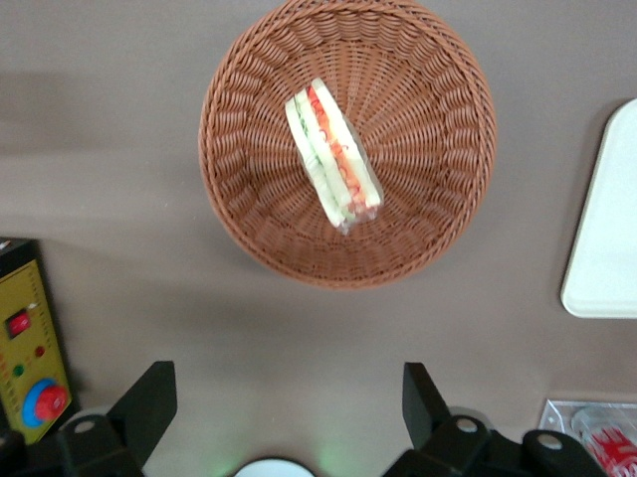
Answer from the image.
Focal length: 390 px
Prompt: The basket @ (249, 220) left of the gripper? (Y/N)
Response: Y

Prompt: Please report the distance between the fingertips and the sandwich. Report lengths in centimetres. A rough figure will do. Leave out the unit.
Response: 22

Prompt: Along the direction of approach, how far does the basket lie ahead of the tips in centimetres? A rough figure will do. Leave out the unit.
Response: 28

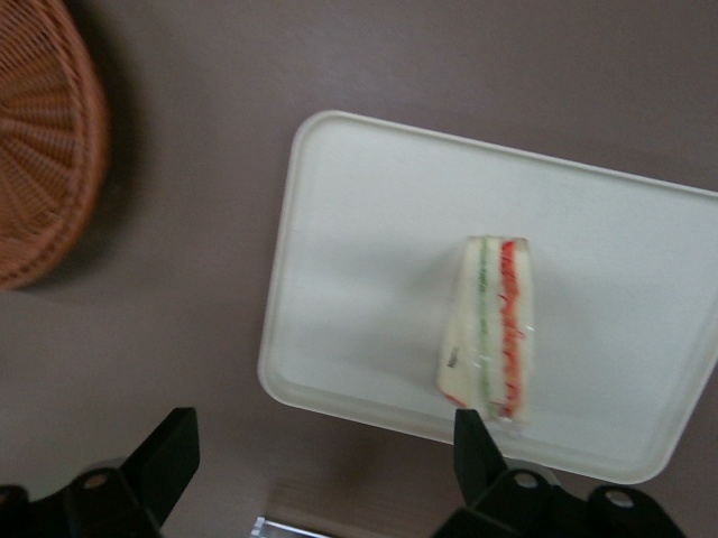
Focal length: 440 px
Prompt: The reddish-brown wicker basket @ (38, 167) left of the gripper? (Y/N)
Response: Y

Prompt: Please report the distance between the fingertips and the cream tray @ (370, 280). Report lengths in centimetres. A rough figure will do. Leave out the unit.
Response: 22

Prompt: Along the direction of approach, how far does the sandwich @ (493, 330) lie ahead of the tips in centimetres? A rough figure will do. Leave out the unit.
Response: 20

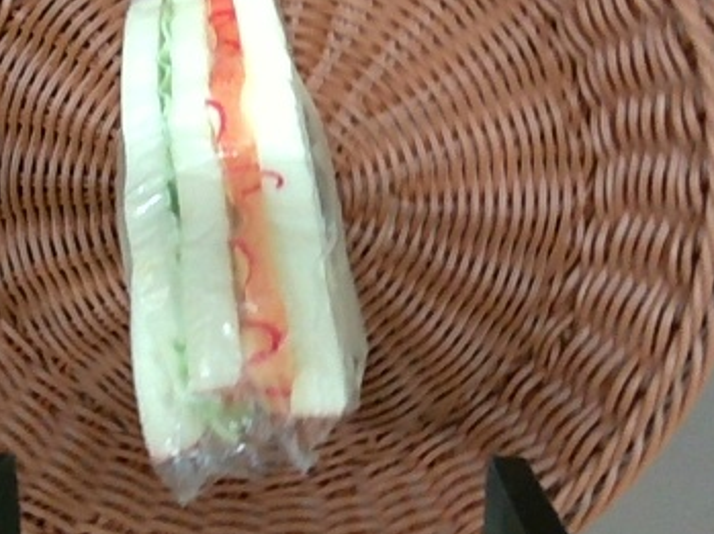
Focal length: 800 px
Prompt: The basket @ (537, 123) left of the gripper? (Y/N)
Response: N

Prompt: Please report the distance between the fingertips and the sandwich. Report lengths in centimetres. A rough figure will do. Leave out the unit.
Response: 6

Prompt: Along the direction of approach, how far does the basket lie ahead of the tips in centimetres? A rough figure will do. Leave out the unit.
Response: 12

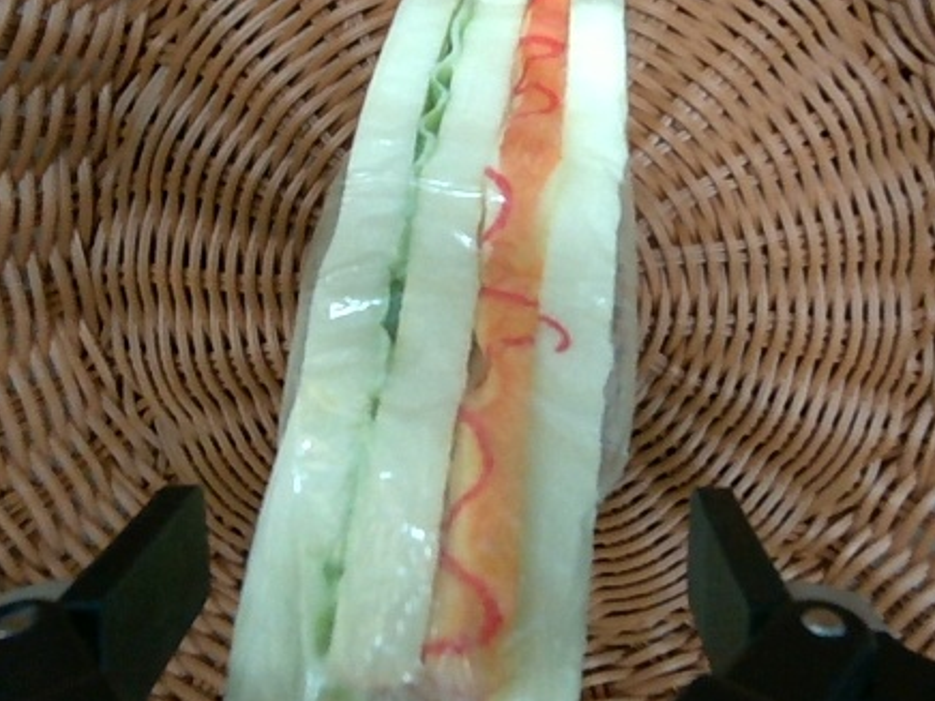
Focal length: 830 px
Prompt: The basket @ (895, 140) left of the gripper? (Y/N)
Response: N

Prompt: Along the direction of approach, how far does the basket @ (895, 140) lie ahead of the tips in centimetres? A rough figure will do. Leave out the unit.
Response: 5

